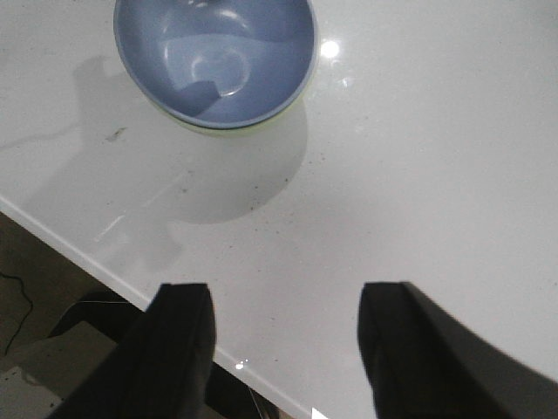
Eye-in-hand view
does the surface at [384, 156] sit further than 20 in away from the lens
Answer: No
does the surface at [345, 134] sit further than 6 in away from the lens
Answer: Yes
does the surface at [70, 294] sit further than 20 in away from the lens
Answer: Yes
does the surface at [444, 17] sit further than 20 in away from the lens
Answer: No
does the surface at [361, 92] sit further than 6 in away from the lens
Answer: Yes
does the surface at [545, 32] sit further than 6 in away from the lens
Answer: Yes
